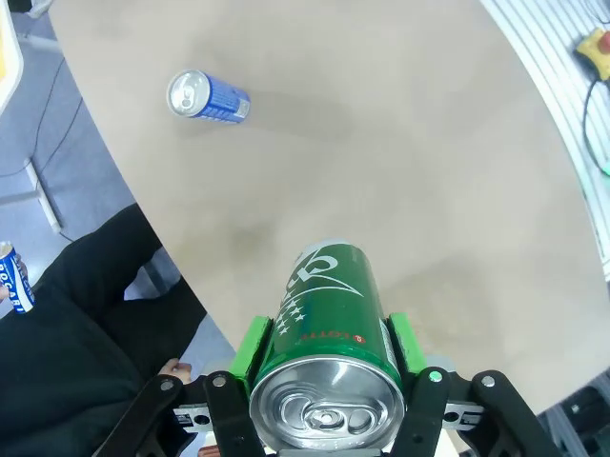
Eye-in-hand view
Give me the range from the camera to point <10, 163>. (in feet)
5 feet.

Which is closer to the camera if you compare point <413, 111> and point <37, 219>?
Point <413, 111>.

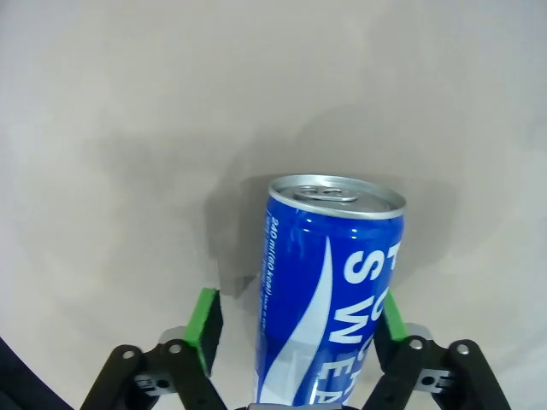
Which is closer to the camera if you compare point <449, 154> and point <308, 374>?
Point <308, 374>.

